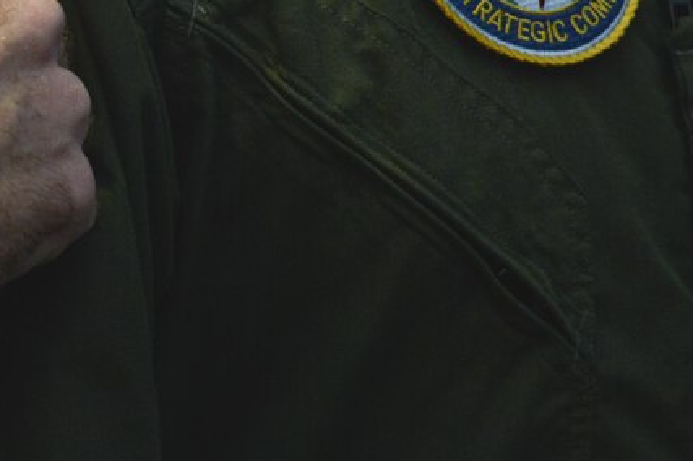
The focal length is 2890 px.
(1) Tell me the actual length of the zipper @ (416, 200).
A. 3.5 cm
B. 15.6 cm
C. 7.4 cm
D. 1.7 cm
Solution: B
(2) Kindly provide the distance between the chest pocket @ (383, 111) and the zipper @ (416, 200).
A. 3.0 cm
B. 5.8 cm
Solution: A
(3) How far from the camera would you say the chest pocket @ (383, 111) is?
A. 317.8 cm
B. 210.5 cm
C. 92.3 cm
D. 139.4 cm
Solution: C
